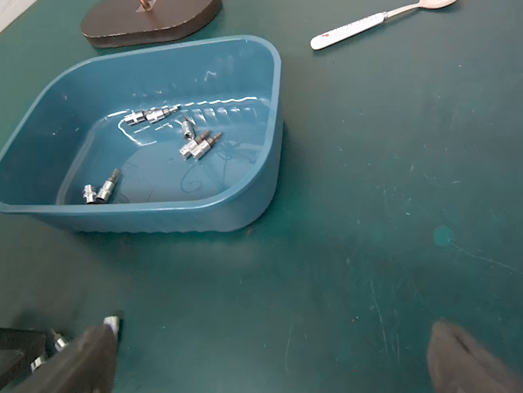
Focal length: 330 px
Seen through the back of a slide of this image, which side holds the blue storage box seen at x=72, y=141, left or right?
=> right
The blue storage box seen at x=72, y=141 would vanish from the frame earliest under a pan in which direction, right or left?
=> right
